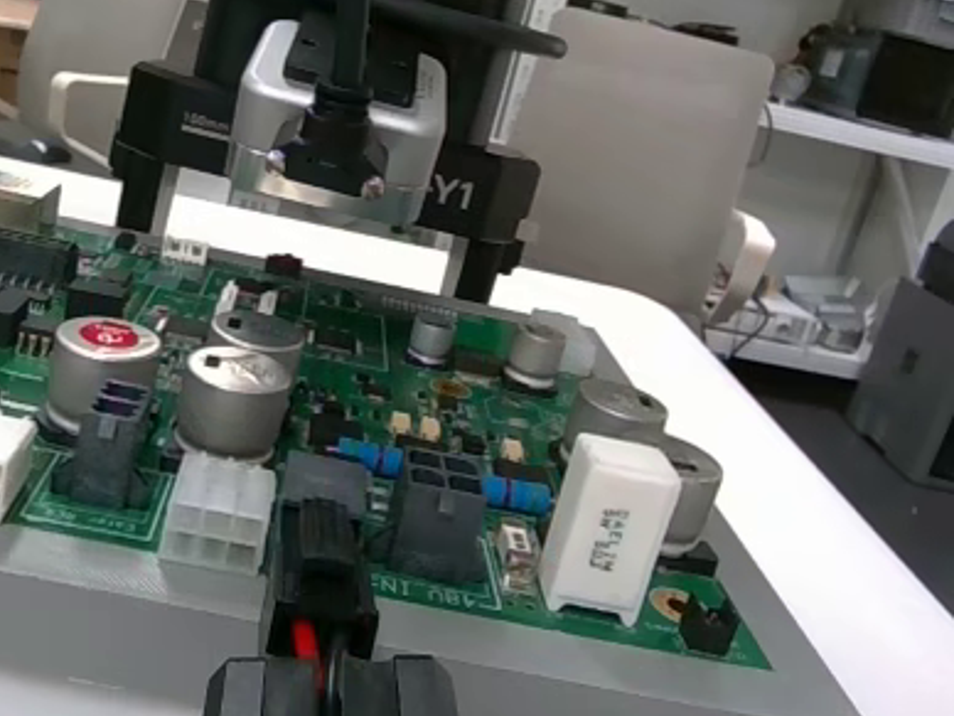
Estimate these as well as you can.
Question: Would a robot that picked up the small white connector @ x=611, y=515 and carried it to the green circuit board @ x=352, y=350 need to move it farther from the camera or closer to the camera?
Answer: farther

Question: If the green circuit board @ x=352, y=350 were slid to the small white connector @ x=611, y=515, which way would it move in the image, down or up?
Answer: down

Question: Which is it in the photo: is the small white connector @ x=611, y=515 to the left or to the right of the green circuit board @ x=352, y=350?
Answer: right

Question: Is the small white connector @ x=611, y=515 narrow enough to grasp if the fingers open to 0.029 m?
Answer: yes

